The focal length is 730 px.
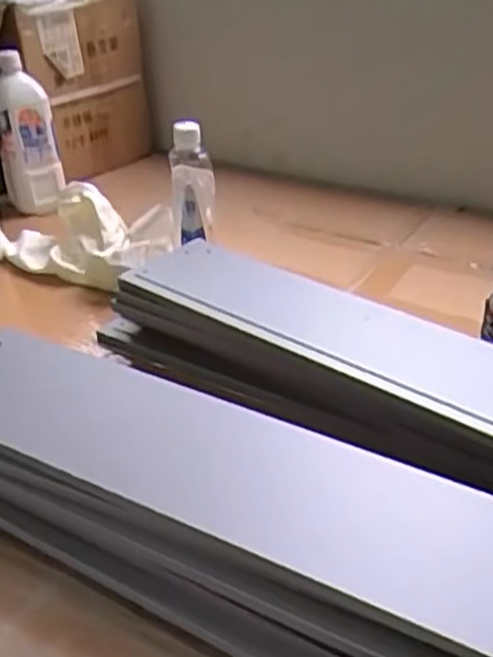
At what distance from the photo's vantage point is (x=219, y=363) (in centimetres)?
81.1

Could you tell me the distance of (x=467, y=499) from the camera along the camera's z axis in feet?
1.676

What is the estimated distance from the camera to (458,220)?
45.99 inches

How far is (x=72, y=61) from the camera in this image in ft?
4.157

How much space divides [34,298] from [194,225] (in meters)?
0.239

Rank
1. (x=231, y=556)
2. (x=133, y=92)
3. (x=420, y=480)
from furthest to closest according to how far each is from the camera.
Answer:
(x=133, y=92)
(x=420, y=480)
(x=231, y=556)

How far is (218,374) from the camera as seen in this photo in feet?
2.680

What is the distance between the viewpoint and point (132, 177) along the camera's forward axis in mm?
1383

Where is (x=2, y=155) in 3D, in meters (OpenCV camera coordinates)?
(-0.390, -0.273, 1.255)

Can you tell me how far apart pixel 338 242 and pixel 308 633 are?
0.776 m

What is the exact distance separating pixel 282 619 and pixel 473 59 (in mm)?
1290

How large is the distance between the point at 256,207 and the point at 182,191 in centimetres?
34.7

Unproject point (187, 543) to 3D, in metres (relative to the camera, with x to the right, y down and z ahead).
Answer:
(-0.040, 0.148, 0.491)

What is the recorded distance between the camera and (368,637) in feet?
1.390

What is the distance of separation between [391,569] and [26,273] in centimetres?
69.4

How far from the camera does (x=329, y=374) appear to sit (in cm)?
69.0

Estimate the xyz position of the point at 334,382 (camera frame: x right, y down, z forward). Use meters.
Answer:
(0.084, 0.052, 0.693)

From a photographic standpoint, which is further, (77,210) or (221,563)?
(77,210)

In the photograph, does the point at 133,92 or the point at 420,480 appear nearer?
the point at 420,480

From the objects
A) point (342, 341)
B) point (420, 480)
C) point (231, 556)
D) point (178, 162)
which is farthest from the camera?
point (178, 162)

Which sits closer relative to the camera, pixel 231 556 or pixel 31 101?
pixel 231 556

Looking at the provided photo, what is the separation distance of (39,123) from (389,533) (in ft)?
2.839

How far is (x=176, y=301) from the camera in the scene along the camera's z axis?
31.25 inches
